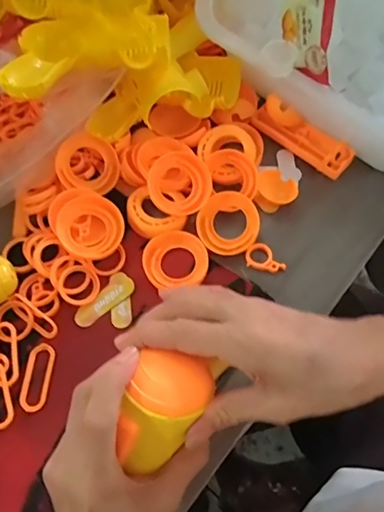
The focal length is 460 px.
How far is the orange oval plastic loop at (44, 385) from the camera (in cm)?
38.0
